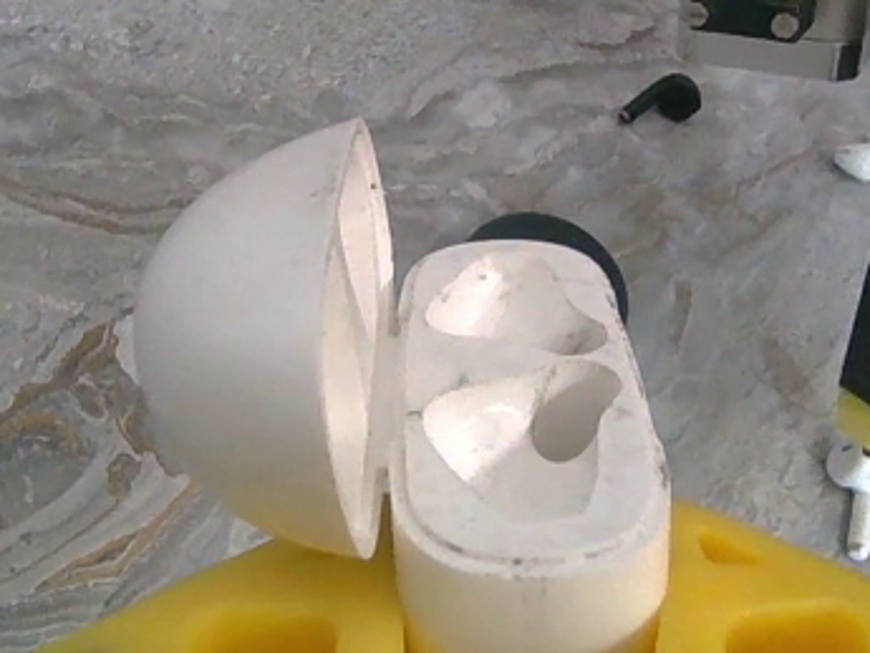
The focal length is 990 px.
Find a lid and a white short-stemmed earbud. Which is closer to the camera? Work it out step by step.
Lid: at (266, 288), depth ≈ 6.5 cm
White short-stemmed earbud: at (856, 470), depth ≈ 27.3 cm
Compare the depths: 6.5 < 27.3
Closer to the camera: lid
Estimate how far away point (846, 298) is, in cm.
32.2
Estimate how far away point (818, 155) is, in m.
0.364
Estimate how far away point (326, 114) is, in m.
0.303
